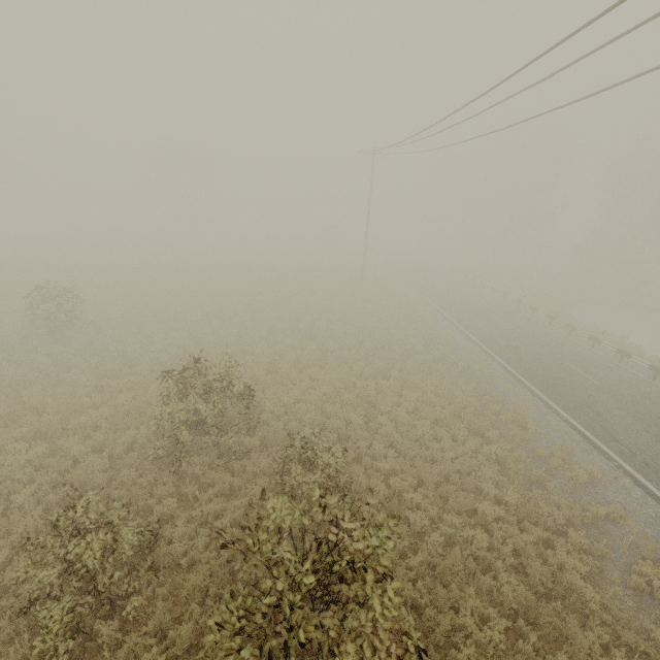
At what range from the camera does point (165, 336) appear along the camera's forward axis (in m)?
18.6

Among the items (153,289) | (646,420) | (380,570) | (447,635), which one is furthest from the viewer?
(153,289)

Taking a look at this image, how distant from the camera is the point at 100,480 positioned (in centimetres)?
911

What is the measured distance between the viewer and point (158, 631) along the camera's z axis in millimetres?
6375

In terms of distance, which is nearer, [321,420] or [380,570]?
[380,570]

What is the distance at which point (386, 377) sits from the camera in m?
16.2

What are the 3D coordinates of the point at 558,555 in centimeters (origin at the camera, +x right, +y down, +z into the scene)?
(559, 552, 808)

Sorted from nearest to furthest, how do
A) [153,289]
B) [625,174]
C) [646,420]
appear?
[646,420] < [153,289] < [625,174]

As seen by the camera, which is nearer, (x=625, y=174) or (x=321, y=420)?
(x=321, y=420)

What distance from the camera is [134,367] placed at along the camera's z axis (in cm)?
1475

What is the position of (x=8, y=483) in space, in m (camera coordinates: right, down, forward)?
(-8.61, 4.10, 8.84)

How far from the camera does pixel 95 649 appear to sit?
603 cm

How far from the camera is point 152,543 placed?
6.87 m

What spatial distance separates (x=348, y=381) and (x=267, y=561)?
386 inches

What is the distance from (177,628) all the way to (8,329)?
18826mm

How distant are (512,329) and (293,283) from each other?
1828 cm

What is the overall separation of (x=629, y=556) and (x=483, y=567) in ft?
12.6

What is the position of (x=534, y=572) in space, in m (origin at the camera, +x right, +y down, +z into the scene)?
(4.57, 5.42, 7.37)

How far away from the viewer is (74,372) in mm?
14086

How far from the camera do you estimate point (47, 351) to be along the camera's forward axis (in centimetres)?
1557

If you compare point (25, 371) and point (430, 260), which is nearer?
point (25, 371)

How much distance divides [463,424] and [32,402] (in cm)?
1631
